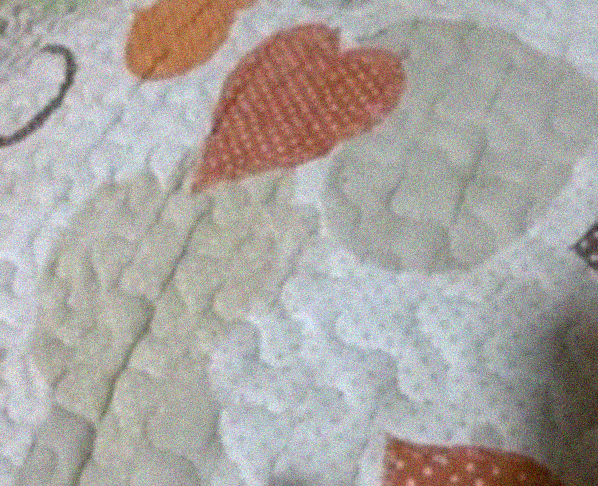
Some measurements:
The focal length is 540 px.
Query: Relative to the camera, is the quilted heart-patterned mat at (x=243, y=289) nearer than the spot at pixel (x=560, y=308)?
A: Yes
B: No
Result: B: No
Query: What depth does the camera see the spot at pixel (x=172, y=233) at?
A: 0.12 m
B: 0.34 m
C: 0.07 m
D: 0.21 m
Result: D: 0.21 m
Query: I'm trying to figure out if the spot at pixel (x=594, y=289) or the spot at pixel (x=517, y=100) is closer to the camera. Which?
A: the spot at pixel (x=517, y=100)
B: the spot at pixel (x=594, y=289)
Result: B: the spot at pixel (x=594, y=289)
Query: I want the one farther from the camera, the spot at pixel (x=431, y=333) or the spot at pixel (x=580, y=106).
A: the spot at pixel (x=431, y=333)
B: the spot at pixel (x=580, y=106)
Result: B: the spot at pixel (x=580, y=106)
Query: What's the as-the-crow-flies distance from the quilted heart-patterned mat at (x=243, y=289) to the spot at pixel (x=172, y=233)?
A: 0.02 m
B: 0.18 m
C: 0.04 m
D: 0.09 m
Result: C: 0.04 m
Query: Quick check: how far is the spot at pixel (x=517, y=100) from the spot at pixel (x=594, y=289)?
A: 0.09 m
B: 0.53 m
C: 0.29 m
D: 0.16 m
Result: A: 0.09 m
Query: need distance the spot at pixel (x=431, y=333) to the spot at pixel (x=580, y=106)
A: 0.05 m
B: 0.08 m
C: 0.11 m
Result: C: 0.11 m
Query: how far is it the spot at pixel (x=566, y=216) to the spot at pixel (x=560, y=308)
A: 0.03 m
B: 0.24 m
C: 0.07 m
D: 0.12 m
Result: A: 0.03 m
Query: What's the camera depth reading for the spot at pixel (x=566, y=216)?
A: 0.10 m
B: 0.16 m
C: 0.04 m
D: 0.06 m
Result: B: 0.16 m
